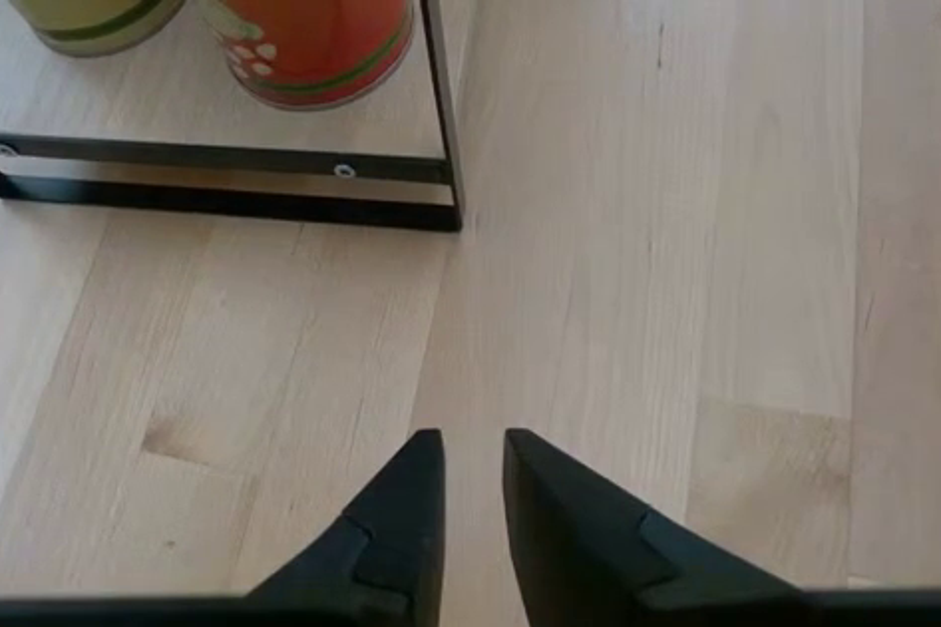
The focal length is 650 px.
> How far should the end effector advance along its axis to be level with the can at 313,50 (centimetres)?
approx. 11.4 cm
> Compute the lateral displacement of the can at 313,50 from the center of the fingertips. (in centimetres)
left by 4.2 cm
> wrist view, how much up or down to line the jaws with the can at 313,50 (centimetres)?
up by 7.4 cm
